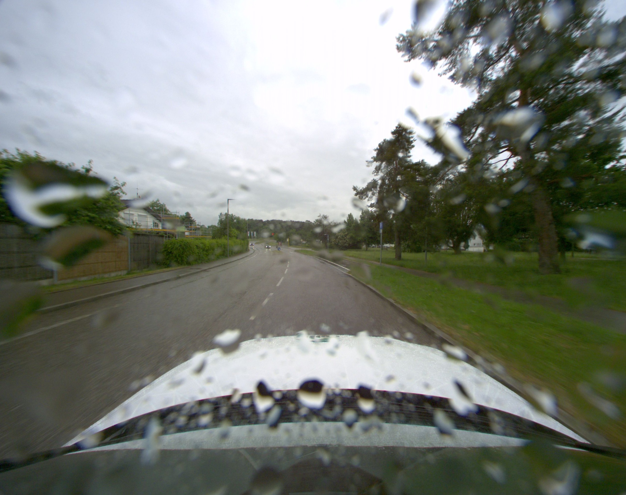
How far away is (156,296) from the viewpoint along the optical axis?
7.88 metres

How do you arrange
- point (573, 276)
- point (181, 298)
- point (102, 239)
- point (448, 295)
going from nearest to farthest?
point (448, 295) → point (181, 298) → point (573, 276) → point (102, 239)

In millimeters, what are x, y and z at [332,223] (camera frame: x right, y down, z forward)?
(3634, -5444, 56951)

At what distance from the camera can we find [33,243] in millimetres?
8741

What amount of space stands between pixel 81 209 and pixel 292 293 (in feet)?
32.8

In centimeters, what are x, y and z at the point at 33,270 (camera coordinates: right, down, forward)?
(-1060, 89, 876)

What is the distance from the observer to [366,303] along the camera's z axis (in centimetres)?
622

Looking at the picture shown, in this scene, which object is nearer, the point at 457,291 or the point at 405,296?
the point at 405,296

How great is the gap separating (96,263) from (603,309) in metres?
19.0

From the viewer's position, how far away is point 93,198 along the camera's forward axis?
10304 millimetres

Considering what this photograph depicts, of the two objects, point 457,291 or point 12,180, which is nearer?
point 457,291

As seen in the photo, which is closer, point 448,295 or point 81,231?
point 448,295

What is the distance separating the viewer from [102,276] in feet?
39.8

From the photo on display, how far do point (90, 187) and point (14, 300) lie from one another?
7.41 metres

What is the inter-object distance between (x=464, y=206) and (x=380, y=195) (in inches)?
465

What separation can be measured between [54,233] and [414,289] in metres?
14.2

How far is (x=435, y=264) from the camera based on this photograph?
16847 millimetres

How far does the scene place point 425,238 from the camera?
1647 cm

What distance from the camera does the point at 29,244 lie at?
8.59m

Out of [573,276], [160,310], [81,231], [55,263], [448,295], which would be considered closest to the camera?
[160,310]

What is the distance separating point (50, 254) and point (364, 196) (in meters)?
20.9

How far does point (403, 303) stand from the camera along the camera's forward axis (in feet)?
18.5

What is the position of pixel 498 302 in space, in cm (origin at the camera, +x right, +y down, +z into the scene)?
(426, 130, 551)
